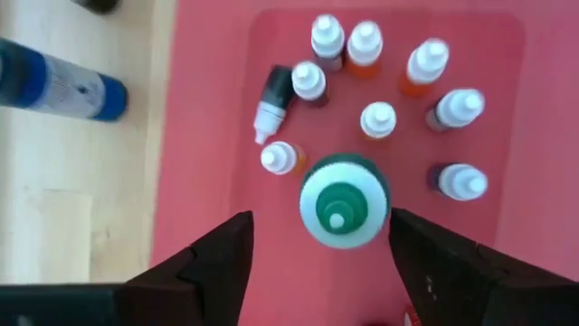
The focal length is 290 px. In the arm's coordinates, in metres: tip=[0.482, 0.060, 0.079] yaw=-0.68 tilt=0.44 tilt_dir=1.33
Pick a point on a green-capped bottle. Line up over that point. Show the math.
Green-capped bottle: pixel (345, 197)
Going straight down, the gripper lands at: (319, 217)
Offset right in the picture ≈ 0.009 m
Offset up in the picture ≈ 0.009 m
Picture right, in the arm's axes = (cos(yaw), sin(yaw)) = (cos(-0.68), sin(-0.68)) = (0.778, -0.629)
Picture up, in the arm's axes = (-sin(yaw), cos(yaw)) = (0.629, 0.778)
Move = offset right * picture right + offset up * picture up = 0.009 * (0.778, -0.629) + 0.009 * (0.629, 0.778) = (0.013, 0.001) m
New position = tip + move = (0.482, 0.060) + (0.013, 0.001) = (0.495, 0.061) m
Length of the move = sqrt(0.013^2 + 0.001^2) = 0.013 m
Lined up to begin with (within 0.02 m)? 0.013 < 0.02, so yes
